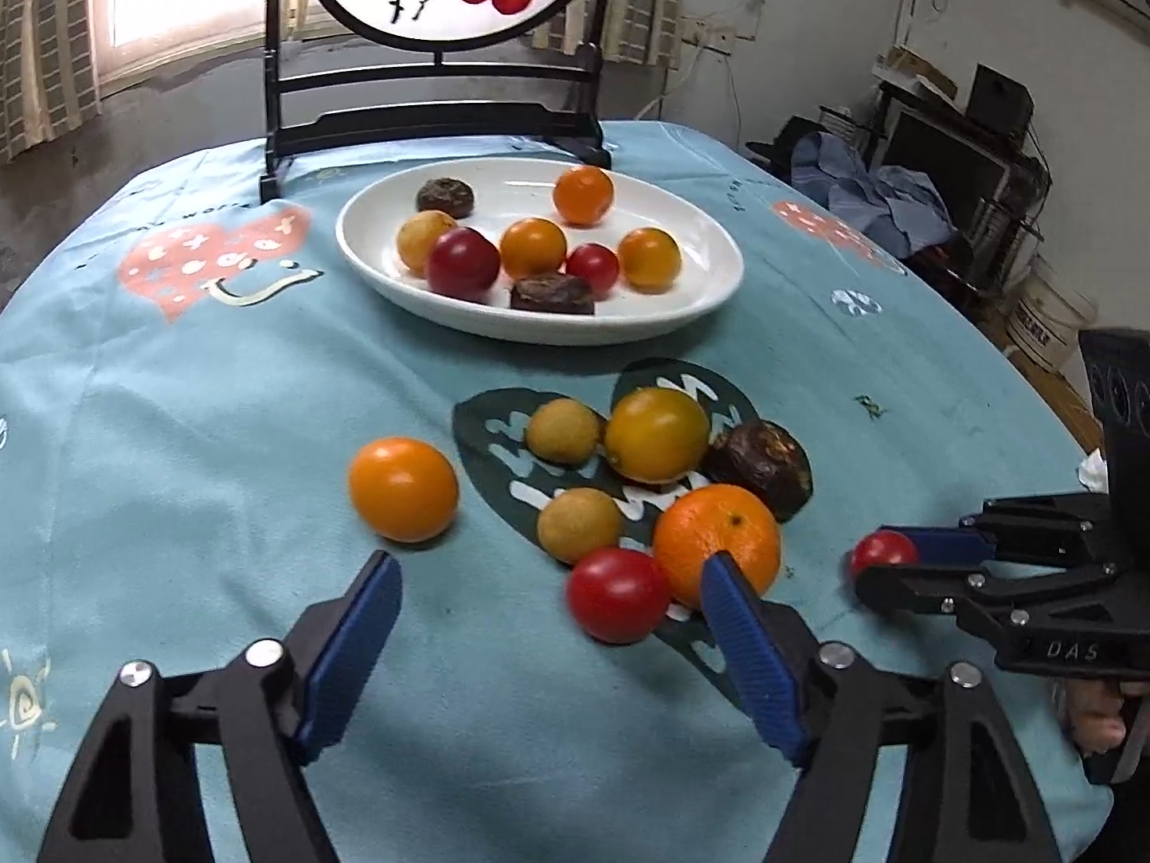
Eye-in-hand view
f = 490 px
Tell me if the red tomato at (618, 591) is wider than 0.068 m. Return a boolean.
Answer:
False
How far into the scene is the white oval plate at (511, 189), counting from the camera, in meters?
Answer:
It's roughly 0.37 m from the lens.
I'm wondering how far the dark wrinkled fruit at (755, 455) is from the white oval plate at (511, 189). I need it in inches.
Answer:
The distance is about 12 in.
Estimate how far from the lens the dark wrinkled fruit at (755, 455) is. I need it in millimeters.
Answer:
About 181 mm.
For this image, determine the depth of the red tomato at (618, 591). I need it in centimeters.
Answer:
Looks like 14 cm.
